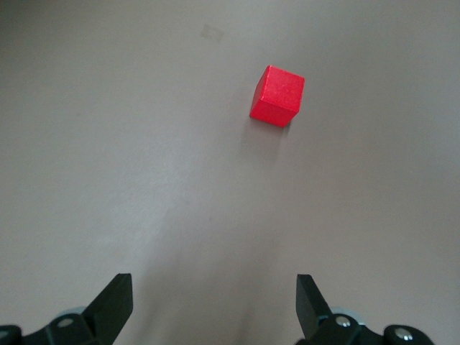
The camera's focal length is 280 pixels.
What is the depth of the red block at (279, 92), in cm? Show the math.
Actual size ≈ 6.5 cm
Edges: (269, 123), (286, 71)
Size in the image = √((286 - 269)² + (123 - 71)²) = 55 px
Distance = focal length · actual size / size in the image = 280 · 6.5 / 55 = 33.1 cm
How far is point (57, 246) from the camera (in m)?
0.272
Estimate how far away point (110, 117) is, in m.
0.318
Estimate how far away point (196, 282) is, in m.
0.292
